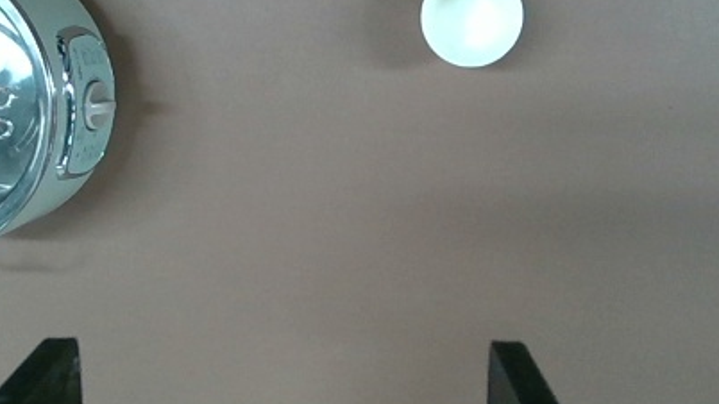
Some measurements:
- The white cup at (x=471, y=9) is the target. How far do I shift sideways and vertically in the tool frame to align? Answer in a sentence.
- The alignment correction needed for the white cup at (x=471, y=9) in the gripper's own frame is 12.3cm right and 11.3cm up.
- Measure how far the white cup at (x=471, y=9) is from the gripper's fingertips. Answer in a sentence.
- Measured from the fingertips, the white cup at (x=471, y=9) is 43.1cm away.
